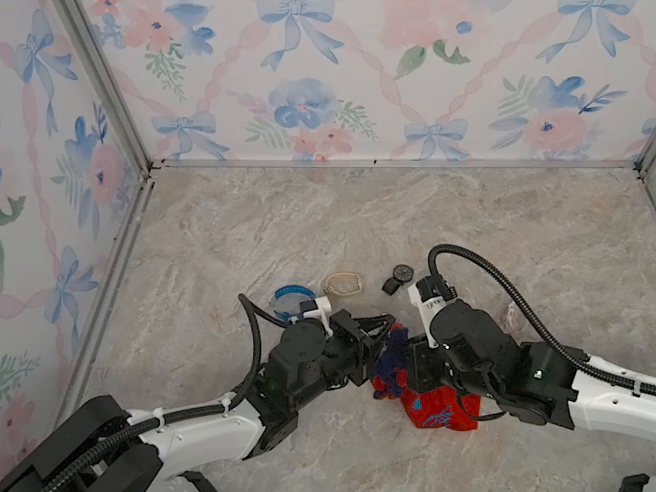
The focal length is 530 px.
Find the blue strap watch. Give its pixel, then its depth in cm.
(288, 303), 100.7 cm
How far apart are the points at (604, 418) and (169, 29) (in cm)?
96.4
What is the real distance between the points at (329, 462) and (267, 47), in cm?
76.8
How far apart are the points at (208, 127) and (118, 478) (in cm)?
88.0
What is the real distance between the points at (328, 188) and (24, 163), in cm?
57.8
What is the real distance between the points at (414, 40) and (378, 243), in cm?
41.4
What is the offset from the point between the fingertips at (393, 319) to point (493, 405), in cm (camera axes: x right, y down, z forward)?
17.3, 15.8, 6.5
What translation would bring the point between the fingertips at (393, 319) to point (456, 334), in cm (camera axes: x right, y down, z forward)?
5.7, -2.8, -23.8
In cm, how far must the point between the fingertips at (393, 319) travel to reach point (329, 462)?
24.9
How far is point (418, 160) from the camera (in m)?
1.27
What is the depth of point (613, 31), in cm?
101.9
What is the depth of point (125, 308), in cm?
100.6
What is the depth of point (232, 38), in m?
1.03
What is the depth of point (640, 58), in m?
1.06
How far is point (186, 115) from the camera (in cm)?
116.7
